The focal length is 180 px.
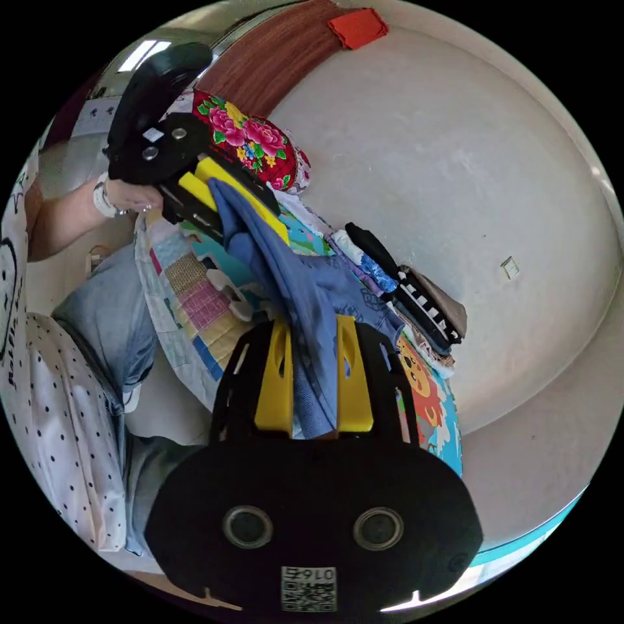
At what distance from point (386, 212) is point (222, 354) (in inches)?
48.23

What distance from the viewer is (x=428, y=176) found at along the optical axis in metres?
0.80

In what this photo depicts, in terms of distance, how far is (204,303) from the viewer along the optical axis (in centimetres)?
28.7

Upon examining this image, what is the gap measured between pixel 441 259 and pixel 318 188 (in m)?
0.99

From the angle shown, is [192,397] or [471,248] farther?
[471,248]

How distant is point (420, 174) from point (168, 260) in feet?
4.43

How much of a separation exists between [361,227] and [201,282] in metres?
1.13

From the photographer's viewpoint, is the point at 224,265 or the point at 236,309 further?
the point at 224,265

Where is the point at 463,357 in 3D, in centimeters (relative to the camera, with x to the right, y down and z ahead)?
(112.8, 30.6, 109.2)

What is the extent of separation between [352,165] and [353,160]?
41 mm

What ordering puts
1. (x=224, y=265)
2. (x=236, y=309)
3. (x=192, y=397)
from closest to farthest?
(x=236, y=309)
(x=224, y=265)
(x=192, y=397)

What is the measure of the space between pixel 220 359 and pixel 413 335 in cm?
83.6

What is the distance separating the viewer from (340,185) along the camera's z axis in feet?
3.52

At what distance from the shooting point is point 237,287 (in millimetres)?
308

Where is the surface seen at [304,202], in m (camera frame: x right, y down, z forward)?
(-0.075, -0.868, 1.223)

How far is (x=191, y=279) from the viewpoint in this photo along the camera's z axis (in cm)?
29.7

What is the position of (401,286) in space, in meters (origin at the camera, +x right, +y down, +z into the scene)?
(0.412, -0.147, 0.801)

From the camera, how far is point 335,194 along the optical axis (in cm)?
111.4

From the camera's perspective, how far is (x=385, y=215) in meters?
1.03

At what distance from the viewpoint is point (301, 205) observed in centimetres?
108.9

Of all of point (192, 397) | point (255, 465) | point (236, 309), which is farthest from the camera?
point (192, 397)

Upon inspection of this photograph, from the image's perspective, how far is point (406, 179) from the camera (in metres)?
0.87

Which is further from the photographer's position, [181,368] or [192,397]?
[192,397]
